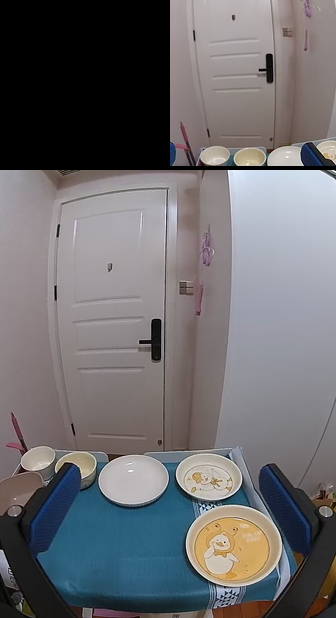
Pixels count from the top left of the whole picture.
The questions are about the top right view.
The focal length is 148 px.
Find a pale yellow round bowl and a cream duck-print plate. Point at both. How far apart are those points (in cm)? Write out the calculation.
Pale yellow round bowl: at (250, 160), depth ≈ 59.0 cm
Cream duck-print plate: at (335, 154), depth ≈ 52.4 cm
Gap in the image plane ≈ 38.0 cm
Depth gap = 59.0 - 52.4 = 6.6 cm
Total distance = √(gap in the image plane² + depth gap²) = √(38.0² + 6.6²) = 38.6 cm
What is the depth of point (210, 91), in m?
1.49
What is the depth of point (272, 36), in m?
1.18
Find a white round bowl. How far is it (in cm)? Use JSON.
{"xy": [215, 156], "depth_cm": 61.6}
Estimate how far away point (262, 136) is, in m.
1.71
